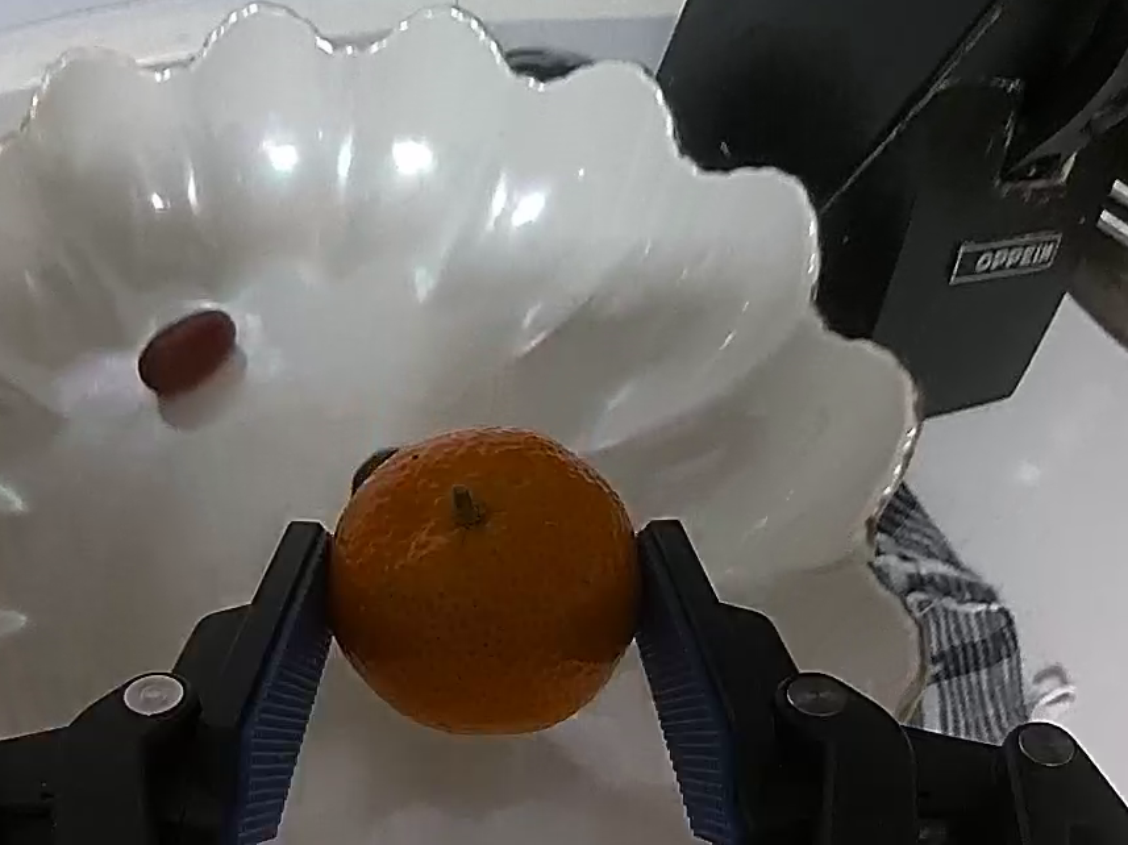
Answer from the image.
Is the orange at pixel (483, 577)'s width under 2cm?
=> No
Depth estimate for the orange at pixel (483, 577), please.
=> 9.8cm
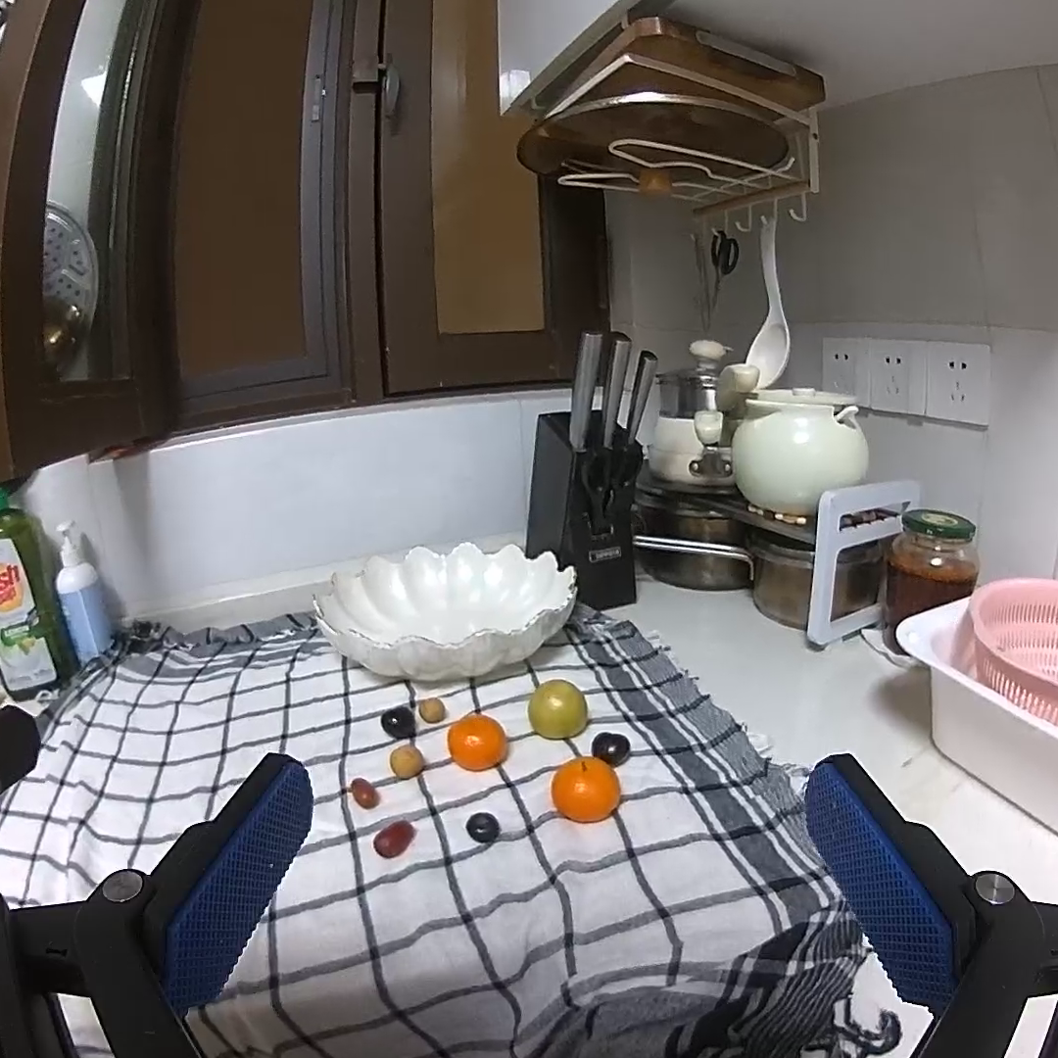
Depth estimate for the orange at pixel (586, 790), please.
=> 37.6cm
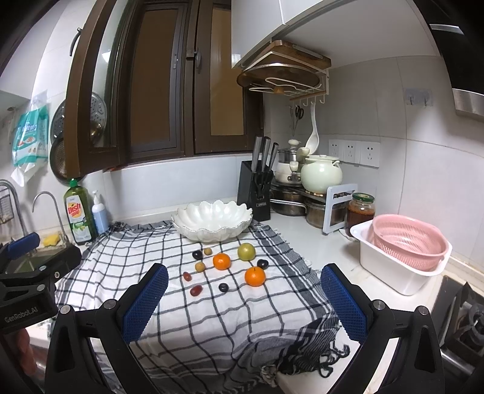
Depth estimate for the knife block at pixel (254, 185), please.
=> 68.0cm
